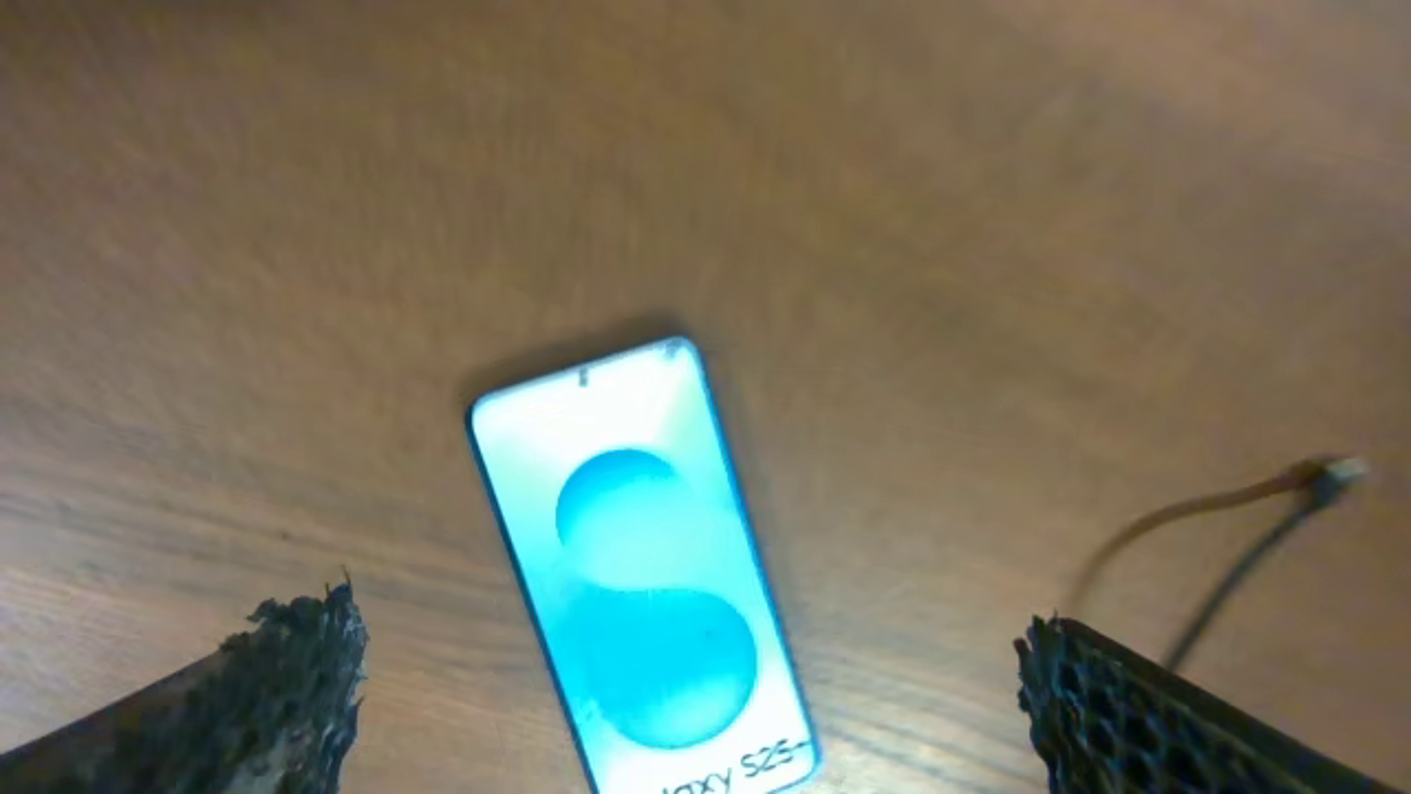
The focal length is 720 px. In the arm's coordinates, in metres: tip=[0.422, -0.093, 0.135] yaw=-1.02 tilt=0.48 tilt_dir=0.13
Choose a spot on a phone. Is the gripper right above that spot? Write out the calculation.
Phone: pixel (596, 440)
Going straight down, the gripper lands at: (613, 498)
Offset right in the image ≈ -0.005 m
Offset up in the image ≈ 0.018 m
Image right, in the arm's axes = (cos(yaw), sin(yaw)) = (cos(-1.02), sin(-1.02)) = (0.523, -0.852)
Image up, in the arm's axes = (-sin(yaw), cos(yaw)) = (0.852, 0.523)
Move = offset right × image right + offset up × image up = -0.005 × (0.523, -0.852) + 0.018 × (0.852, 0.523) = (0.013, 0.014) m
Goal = tip + move = (0.422, -0.093) + (0.013, 0.014) = (0.435, -0.079) m
Length of the move = √(0.013² + 0.014²) = 0.019 m
Lined up (within 0.02 m)? 0.019 < 0.02, so yes
